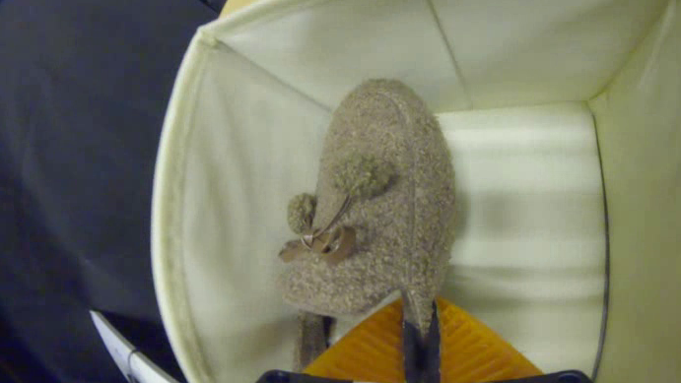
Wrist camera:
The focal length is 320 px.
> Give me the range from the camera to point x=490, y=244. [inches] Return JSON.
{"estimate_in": 7.5}
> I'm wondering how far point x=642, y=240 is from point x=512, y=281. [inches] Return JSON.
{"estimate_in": 3.7}
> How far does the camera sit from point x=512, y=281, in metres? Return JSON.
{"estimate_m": 0.181}
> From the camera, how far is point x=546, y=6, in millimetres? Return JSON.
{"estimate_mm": 74}
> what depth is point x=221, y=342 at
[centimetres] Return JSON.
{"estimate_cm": 11.1}
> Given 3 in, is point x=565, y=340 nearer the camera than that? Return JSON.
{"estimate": false}
